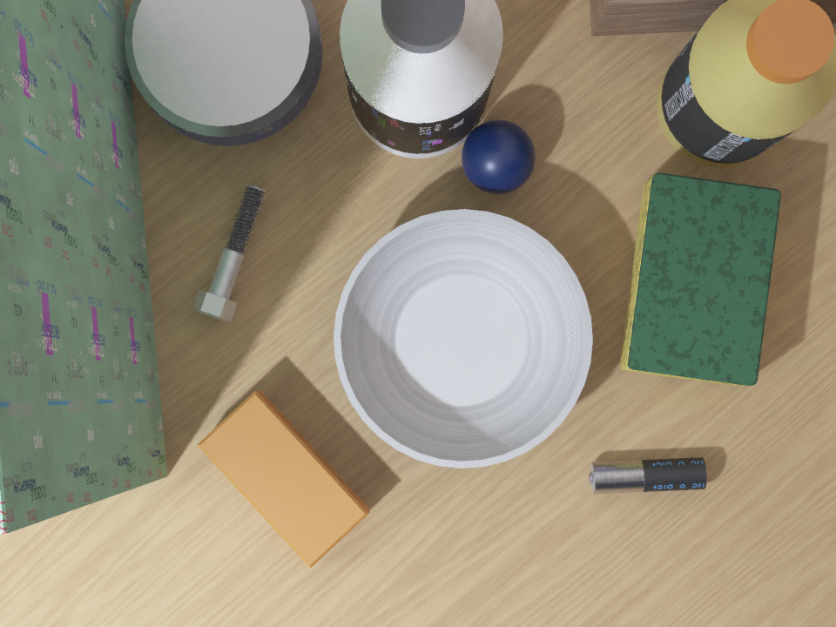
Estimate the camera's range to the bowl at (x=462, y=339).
It's roughly 73.6 centimeters from the lens.
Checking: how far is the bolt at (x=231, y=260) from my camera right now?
Roughly 72.8 centimeters.
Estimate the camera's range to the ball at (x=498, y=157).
It's 71.1 centimeters away.
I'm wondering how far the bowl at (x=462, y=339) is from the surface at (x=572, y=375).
5.5 centimeters
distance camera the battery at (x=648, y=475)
Roughly 72.3 centimeters from the viewpoint.
